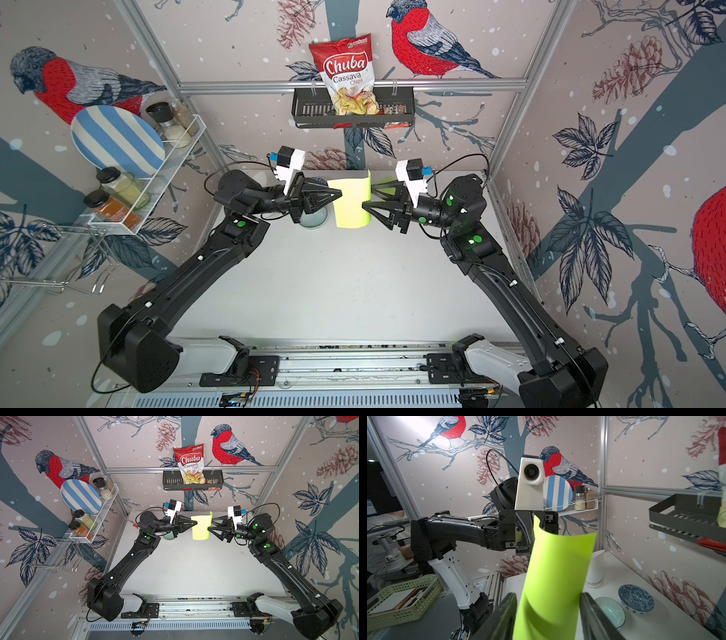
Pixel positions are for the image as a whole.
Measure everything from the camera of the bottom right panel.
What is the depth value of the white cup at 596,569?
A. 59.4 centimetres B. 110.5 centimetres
A
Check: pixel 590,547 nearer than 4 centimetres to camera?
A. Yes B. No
B
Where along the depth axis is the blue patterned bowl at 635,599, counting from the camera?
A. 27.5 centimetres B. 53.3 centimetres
B
